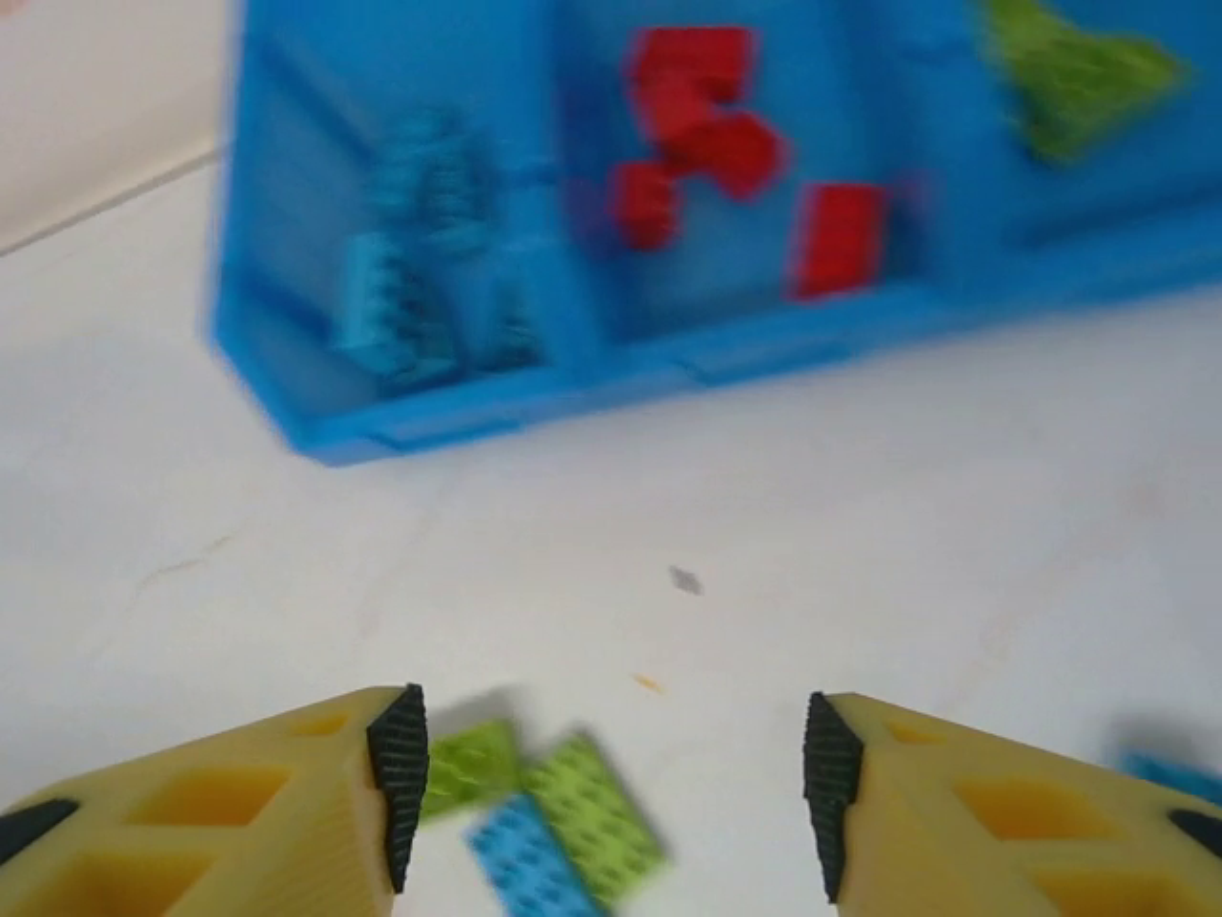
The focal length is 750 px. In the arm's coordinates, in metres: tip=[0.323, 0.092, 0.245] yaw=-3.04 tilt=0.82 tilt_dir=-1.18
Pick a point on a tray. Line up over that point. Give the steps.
Tray: pixel (459, 411)
Going straight down, the gripper lands at: (783, 710)
Offset right in the image ≈ -0.130 m
Offset up in the image ≈ 0.127 m
Image right, in the arm's axes = (cos(yaw), sin(yaw)) = (cos(-3.04), sin(-3.04)) = (-0.995, -0.101)
Image up, in the arm's axes = (-sin(yaw), cos(yaw)) = (0.101, -0.995)
Move = offset right × image right + offset up × image up = -0.130 × (-0.995, -0.101) + 0.127 × (0.101, -0.995) = (0.142, -0.113) m
Target = tip + move = (0.323, 0.092) + (0.142, -0.113) = (0.465, -0.021) m
Distance to move = √(0.142² + (-0.113)²) = 0.181 m
Lined up to begin with (within 0.02 m)? 0.181 ≥ 0.02, so no
